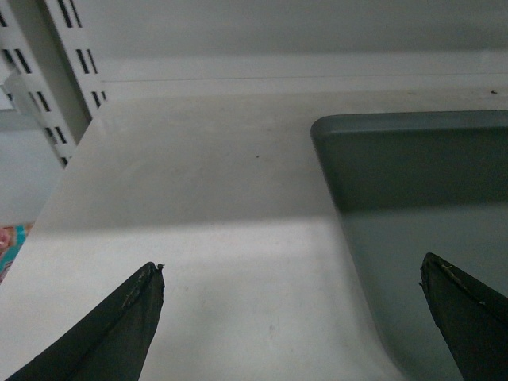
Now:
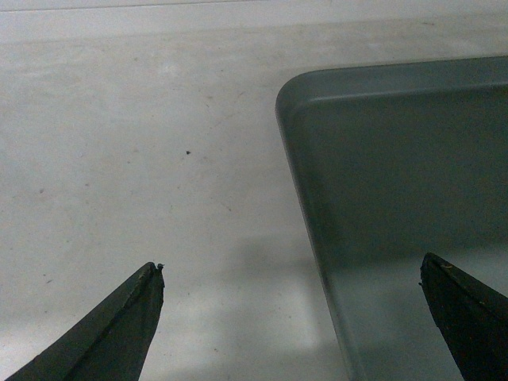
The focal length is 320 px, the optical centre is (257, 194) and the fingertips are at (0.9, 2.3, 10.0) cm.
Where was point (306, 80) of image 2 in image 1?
[329, 120]
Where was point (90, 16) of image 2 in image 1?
[193, 84]
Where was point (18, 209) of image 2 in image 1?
[165, 177]
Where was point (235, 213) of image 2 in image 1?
[286, 186]
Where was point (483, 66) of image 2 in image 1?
[444, 117]
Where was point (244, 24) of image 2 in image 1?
[288, 91]
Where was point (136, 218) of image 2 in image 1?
[230, 185]
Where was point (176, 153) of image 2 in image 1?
[251, 156]
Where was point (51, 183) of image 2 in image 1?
[181, 167]
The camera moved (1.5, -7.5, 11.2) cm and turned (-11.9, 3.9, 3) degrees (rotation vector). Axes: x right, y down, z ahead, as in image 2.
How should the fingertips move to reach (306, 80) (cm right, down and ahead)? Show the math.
In image 1: (329, 120)
Lens distortion: small
With the camera's turn undone = (329, 120) rotated by (11.9, -3.9, -3) degrees = (305, 43)
Parallax in y = 43 − 80 = -37 px
Pixels from centre = 43 − 194 = -151 px
Depth = (focal length × move down − pixels from centre × move ahead) ÷ parallax = (320 × (-7.5) − (-151) × 11.2) ÷ (-37) = (-2400 − (-1691.2)) ÷ (-37) = -708.8 ÷ (-37) = 19.2 cm
Right of the camera = (x − centre x) × depth ÷ focal length = (306 − 257) × 19.2 ÷ 320 = 2.9 cm
Down from the camera = (y − centre y) × depth ÷ focal length = (80 − 194) × 19.2 ÷ 320 = -6.8 cm
Offset = (right, down, depth) − fingertips = (2.9, -6.8, 19.2) − (0.9, 2.3, 10.0) = (2.0, -9.1, 9.2) cm
Would closing now pinch that exact spot? no
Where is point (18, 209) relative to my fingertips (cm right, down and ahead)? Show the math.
In image 1: (165, 177)
Lens distortion: small
With the camera's turn undone = (165, 177) rotated by (11.9, -3.9, -3) degrees = (135, 113)
Parallax in x = 135 − 18 = 117 px
Pixels from centre = 135 − 257 = -122 px
Depth = (focal length × move right − pixels from centre × move ahead) ÷ parallax = (320 × 1.5 − (-122) × 11.2) ÷ 117 = (480 − (-1366.4)) ÷ 117 = 1846.4 ÷ 117 = 15.8 cm
Right of the camera = (x − centre x) × depth ÷ focal length = (18 − 257) × 15.8 ÷ 320 = -11.8 cm
Down from the camera = (y − centre y) × depth ÷ focal length = (209 − 194) × 15.8 ÷ 320 = 0.7 cm
Offset = (right, down, depth) − fingertips = (-11.8, 0.7, 15.8) − (0.9, 2.3, 10.0) = (-12.7, -1.6, 5.8) cm
Would closing now pinch that exact spot? no
